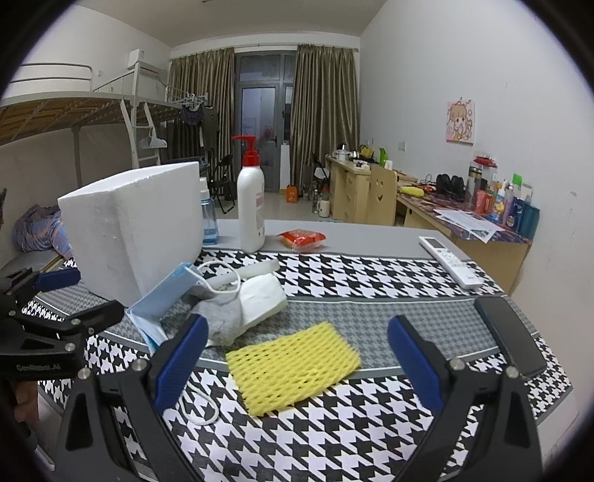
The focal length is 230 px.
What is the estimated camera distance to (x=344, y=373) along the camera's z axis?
177 millimetres

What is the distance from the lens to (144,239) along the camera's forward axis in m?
0.214

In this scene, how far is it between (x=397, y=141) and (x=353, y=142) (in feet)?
4.941

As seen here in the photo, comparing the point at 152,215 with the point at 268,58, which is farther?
the point at 268,58

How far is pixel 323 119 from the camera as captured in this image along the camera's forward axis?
3202 millimetres

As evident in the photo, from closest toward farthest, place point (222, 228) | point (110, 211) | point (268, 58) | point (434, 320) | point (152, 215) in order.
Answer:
point (110, 211) < point (152, 215) < point (434, 320) < point (222, 228) < point (268, 58)

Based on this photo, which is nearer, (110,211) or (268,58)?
(110,211)

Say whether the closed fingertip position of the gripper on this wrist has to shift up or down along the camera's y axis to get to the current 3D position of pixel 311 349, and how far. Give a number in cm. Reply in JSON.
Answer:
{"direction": "down", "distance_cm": 5.4}

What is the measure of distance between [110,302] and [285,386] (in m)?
0.150

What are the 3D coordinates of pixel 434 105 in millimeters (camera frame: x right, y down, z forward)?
(1041, -1122, 1223)

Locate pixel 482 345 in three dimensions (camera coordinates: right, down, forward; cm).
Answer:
(23.2, 11.6, 19.6)

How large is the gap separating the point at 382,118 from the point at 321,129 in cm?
121.9

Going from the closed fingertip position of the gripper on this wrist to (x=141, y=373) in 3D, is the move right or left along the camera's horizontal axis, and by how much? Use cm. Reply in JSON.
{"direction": "left", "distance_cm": 5.6}

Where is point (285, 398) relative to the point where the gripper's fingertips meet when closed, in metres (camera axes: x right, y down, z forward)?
(-0.010, 0.078, 0.023)

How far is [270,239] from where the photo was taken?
44.0 centimetres

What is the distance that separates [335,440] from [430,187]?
1.343 meters

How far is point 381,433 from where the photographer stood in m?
0.129

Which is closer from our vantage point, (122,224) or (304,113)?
(122,224)

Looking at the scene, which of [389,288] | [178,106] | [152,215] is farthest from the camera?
[178,106]

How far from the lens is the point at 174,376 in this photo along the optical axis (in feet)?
0.222

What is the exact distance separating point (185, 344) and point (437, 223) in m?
0.764

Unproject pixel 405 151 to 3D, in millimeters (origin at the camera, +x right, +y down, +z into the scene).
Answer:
(1028, -963, 1830)

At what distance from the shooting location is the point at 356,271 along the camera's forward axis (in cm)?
34.7

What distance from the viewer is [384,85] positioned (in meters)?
2.054

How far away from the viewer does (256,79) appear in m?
2.998

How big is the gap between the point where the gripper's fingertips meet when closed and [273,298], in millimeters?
99

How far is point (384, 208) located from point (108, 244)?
112.2cm
